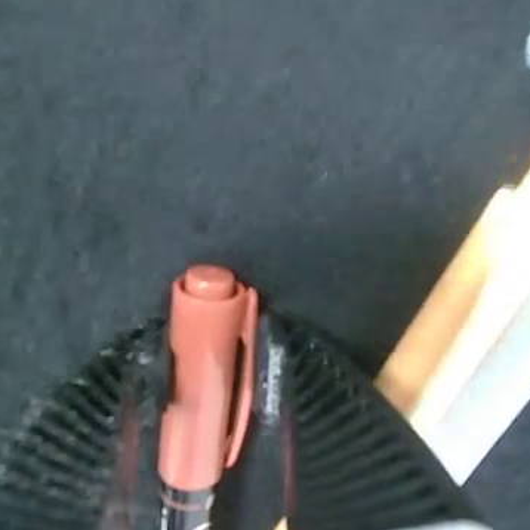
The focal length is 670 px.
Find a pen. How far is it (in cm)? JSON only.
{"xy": [212, 335], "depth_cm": 11.2}
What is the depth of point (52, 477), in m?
0.090
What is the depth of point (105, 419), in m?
0.101
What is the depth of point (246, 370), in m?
0.120
